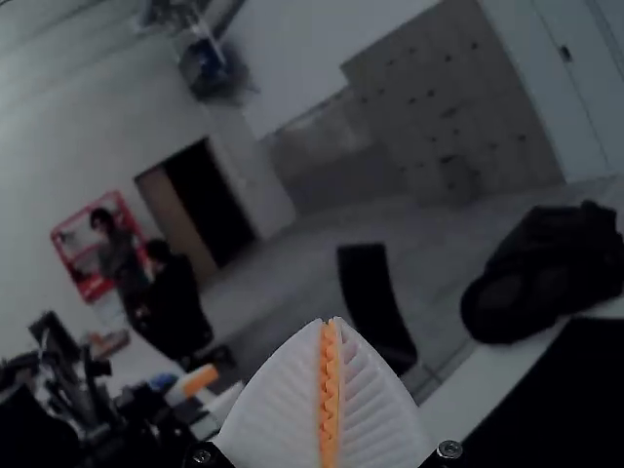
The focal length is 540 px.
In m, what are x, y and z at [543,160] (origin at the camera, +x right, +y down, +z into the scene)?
(1.821, -0.679, 3.988)

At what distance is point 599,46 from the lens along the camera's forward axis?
9.575 ft

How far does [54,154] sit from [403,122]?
3959mm

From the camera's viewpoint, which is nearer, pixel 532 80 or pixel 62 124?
pixel 532 80

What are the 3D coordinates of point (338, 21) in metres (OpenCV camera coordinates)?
(0.198, -2.224, 4.992)

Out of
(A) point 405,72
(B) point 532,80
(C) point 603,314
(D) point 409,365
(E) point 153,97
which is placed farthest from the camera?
(E) point 153,97

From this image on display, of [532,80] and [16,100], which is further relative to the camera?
[16,100]

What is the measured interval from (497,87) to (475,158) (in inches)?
32.38

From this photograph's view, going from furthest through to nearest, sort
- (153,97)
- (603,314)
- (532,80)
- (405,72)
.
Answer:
(153,97), (405,72), (532,80), (603,314)

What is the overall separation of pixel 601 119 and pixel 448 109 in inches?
62.75

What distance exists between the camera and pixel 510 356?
3.462 feet

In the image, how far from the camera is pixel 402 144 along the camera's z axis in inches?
208.48

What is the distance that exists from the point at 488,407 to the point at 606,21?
9.872ft

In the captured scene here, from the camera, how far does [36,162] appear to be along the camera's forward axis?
212.20 inches

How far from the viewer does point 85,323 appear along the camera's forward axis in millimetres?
5572

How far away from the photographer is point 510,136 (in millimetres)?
4150

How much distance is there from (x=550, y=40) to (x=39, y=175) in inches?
212.00

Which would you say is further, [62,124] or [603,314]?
[62,124]

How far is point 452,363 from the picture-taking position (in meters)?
2.63

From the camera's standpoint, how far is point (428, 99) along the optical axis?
4.68 m

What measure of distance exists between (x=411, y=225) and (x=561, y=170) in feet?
5.88

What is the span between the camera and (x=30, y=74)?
5332mm

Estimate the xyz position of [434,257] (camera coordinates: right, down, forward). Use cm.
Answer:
(91.0, 10.9, 419.7)
